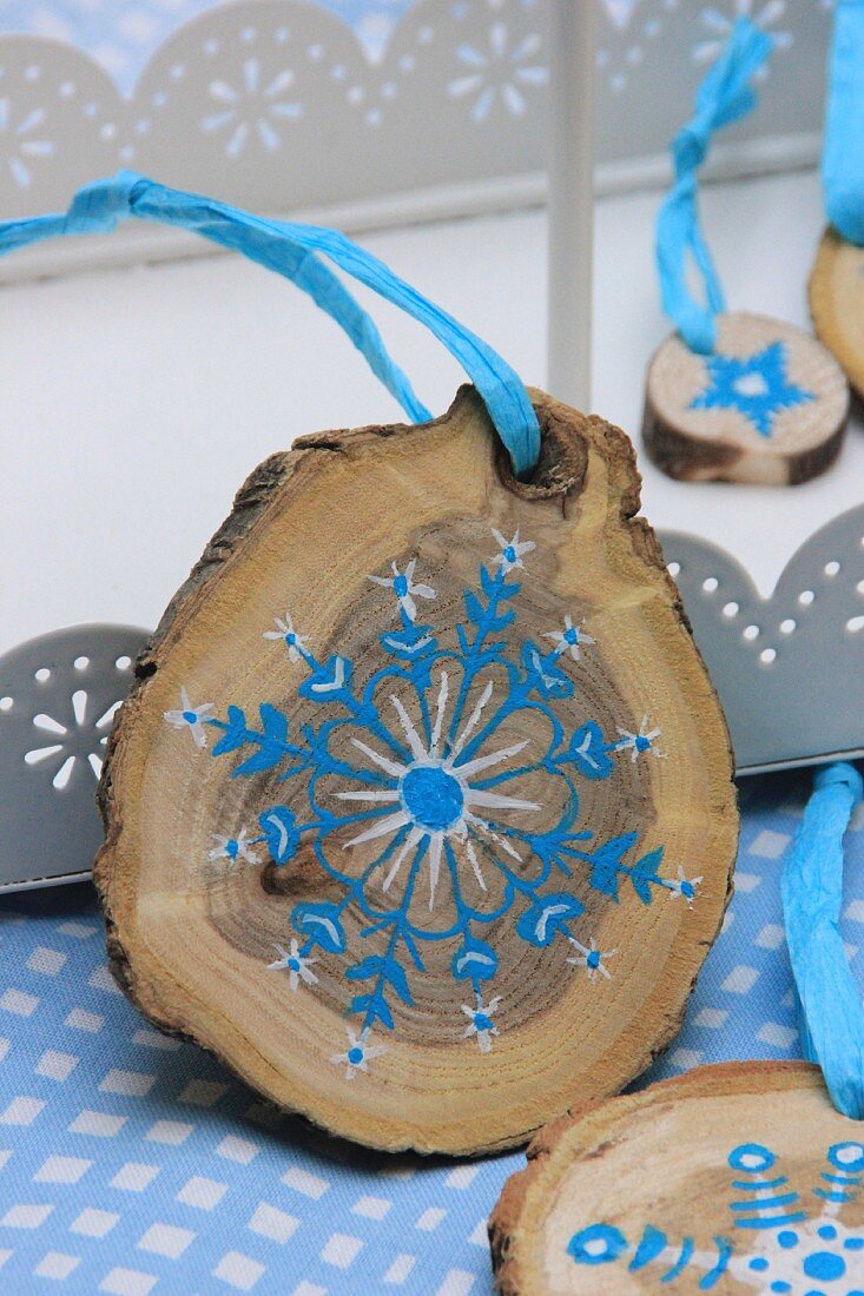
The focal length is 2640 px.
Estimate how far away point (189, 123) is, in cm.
38.4
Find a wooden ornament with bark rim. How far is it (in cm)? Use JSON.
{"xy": [423, 787], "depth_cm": 25.2}
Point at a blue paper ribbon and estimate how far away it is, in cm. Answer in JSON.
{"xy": [683, 196], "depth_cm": 38.2}
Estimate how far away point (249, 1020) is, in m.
0.248
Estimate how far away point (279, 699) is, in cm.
24.7
